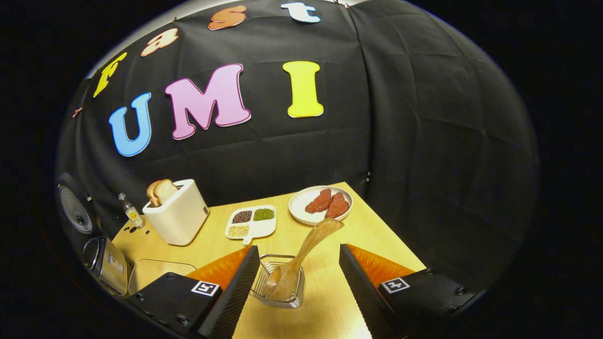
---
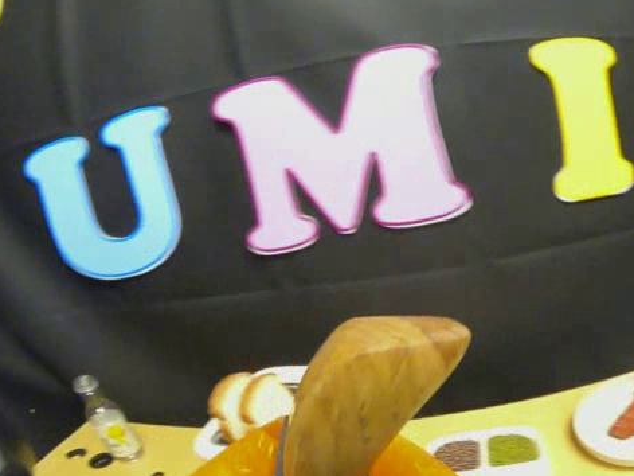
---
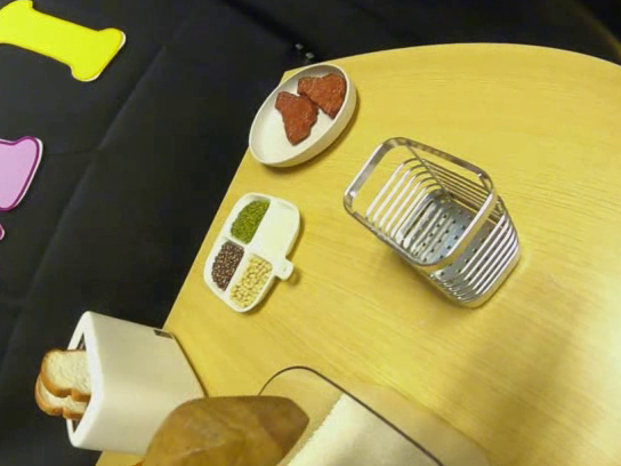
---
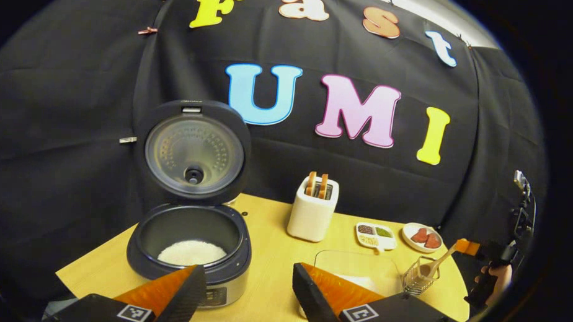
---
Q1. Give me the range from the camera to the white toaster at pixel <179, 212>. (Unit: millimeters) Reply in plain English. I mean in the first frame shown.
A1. The white toaster at pixel <179, 212> sits 359mm from the camera.

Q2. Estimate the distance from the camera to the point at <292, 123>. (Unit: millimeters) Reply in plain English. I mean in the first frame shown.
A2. The image puts the point at <292, 123> at a depth of 661mm.

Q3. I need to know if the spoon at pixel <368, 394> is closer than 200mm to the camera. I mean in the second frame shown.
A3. Yep

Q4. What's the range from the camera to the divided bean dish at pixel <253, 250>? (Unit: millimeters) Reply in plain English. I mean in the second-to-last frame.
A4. Seen from the camera, the divided bean dish at pixel <253, 250> lies at a depth of 473mm.

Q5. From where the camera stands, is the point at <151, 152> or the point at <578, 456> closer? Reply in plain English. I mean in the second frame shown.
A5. Between the point at <578, 456> and the point at <151, 152>, the nearer to the camera turns out to be the point at <578, 456>.

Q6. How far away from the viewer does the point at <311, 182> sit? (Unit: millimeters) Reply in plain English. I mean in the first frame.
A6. From the lens, the point at <311, 182> is about 774mm away.

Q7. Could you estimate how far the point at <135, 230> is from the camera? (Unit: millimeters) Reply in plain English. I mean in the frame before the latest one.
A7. The camera is separated from the point at <135, 230> by 619mm.

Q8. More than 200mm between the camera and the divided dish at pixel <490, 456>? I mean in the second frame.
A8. Yep

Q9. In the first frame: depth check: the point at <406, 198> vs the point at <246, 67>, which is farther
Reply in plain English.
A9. Comparing how far the point at <406, 198> and the point at <246, 67> are from the camera, the farther is the point at <406, 198>.

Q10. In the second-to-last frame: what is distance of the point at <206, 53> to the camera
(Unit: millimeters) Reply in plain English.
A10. The z-distance from the camera to the point at <206, 53> is 701mm.

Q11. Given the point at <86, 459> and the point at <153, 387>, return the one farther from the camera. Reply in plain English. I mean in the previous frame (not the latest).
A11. Checking the point at <86, 459> against the point at <153, 387>, the farther from the camera turns out to be the point at <86, 459>.

